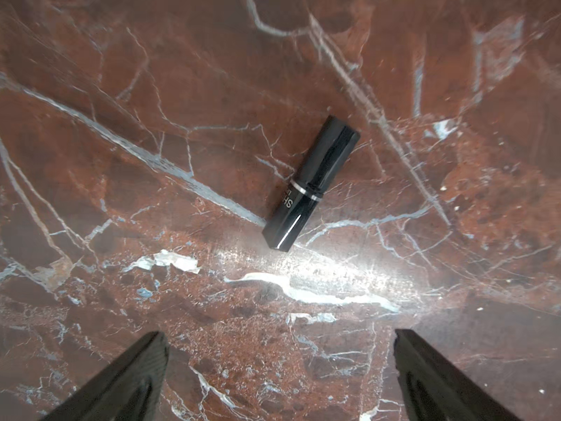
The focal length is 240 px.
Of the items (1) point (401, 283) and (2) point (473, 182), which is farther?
(1) point (401, 283)

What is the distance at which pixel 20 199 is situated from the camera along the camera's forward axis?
15.3cm

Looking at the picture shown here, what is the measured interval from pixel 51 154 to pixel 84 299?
0.100m

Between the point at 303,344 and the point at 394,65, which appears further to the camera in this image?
the point at 303,344

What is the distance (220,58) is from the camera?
0.126m

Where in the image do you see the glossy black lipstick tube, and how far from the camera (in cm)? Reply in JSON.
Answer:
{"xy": [311, 184], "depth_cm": 12.6}

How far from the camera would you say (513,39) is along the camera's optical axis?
120 mm

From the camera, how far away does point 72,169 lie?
146 mm

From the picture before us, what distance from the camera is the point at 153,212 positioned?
15.3 centimetres

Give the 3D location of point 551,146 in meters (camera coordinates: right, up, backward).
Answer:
(0.153, 0.034, -0.134)

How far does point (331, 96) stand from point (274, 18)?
0.047 metres

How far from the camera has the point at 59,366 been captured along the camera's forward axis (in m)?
0.197

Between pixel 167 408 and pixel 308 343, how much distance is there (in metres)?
0.141

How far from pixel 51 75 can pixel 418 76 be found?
0.662 feet

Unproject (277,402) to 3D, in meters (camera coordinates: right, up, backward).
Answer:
(-0.002, -0.153, -0.201)

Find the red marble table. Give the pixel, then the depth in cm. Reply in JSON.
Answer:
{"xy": [89, 109], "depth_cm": 13.5}

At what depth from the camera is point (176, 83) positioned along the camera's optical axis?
0.426 feet

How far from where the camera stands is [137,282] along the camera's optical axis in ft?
0.557
